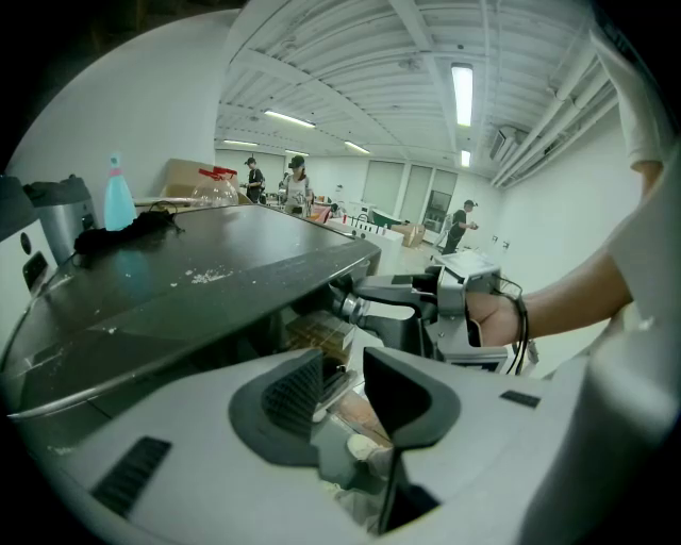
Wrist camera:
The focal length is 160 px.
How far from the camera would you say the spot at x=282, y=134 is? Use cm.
403.4 cm
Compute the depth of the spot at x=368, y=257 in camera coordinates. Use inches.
9.8 in
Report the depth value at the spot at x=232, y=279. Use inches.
5.5 in
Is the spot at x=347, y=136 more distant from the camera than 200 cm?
Yes
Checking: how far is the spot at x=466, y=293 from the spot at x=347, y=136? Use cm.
541.9 cm
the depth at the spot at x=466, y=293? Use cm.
15.1 cm
